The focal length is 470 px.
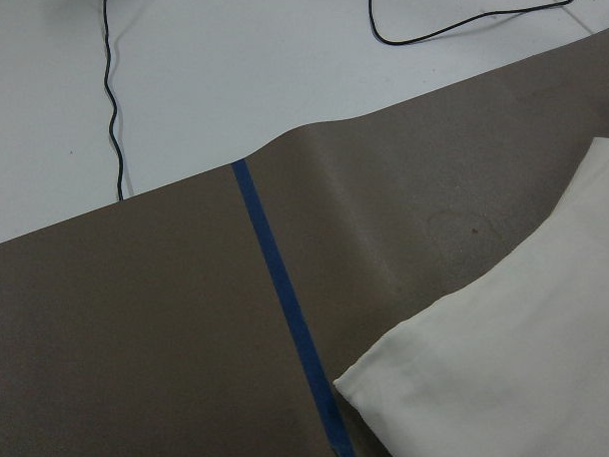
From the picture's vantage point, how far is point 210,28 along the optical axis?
586 mm

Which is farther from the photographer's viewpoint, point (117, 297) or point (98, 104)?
point (98, 104)

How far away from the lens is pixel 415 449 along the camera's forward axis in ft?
0.736

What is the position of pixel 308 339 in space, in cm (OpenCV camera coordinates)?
(0.2, 6.3, 26.3)

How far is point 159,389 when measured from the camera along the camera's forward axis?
0.258 meters

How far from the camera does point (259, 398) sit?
249mm

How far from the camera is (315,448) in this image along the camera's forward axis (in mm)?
234

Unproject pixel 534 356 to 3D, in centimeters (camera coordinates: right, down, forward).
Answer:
(11.9, 6.6, 24.1)

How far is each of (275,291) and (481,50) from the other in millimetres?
389

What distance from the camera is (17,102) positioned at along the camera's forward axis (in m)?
0.556

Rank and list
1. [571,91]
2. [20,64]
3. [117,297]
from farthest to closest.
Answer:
[20,64], [571,91], [117,297]

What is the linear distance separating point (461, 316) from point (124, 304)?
0.653 feet

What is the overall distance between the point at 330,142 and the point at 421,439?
7.77 inches

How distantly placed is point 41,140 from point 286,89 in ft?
0.916

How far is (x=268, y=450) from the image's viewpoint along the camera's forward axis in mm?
236

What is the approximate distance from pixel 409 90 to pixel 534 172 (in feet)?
0.733

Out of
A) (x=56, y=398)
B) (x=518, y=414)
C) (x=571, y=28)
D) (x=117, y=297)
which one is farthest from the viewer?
(x=571, y=28)

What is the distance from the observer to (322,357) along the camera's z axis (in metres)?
0.257

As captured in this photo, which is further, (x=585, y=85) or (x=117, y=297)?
(x=585, y=85)

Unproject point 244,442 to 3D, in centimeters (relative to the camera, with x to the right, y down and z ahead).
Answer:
(-3.1, 11.0, 23.9)

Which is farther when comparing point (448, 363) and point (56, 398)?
point (56, 398)

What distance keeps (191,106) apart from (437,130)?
297 mm

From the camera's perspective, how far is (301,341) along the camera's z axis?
26.3 cm
